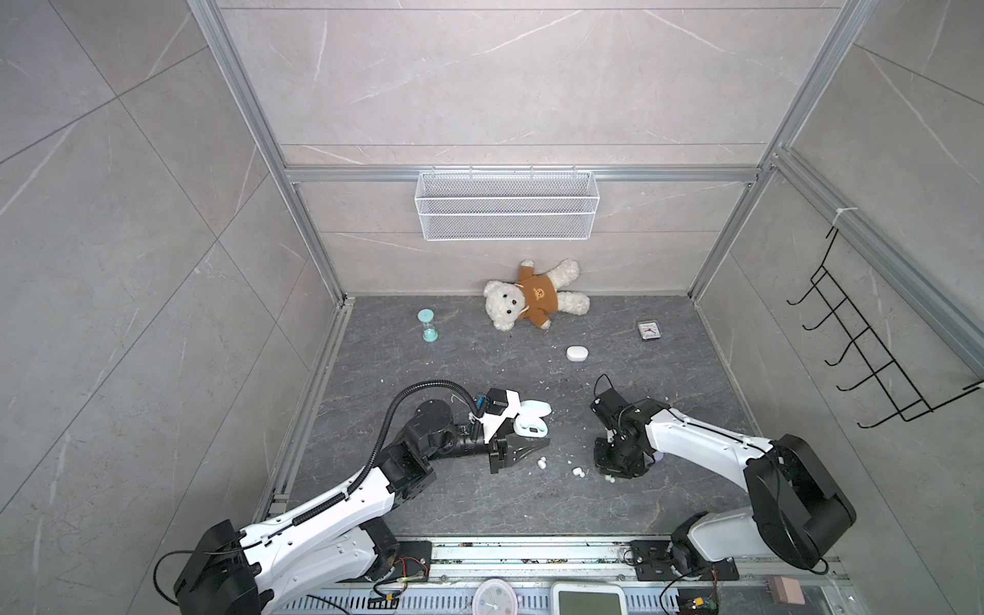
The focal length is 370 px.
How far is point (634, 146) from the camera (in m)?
0.900
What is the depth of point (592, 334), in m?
1.127
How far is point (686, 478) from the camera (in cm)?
86.2
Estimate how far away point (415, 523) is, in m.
0.801
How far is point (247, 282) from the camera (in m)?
0.826
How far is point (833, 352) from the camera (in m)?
0.780
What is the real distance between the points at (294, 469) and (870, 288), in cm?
125.7
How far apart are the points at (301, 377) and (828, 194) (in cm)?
133.2
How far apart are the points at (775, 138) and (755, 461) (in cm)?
80.7
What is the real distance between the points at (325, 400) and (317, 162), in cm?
60.6
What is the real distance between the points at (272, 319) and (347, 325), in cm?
25.6
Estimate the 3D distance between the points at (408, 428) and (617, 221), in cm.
82.6
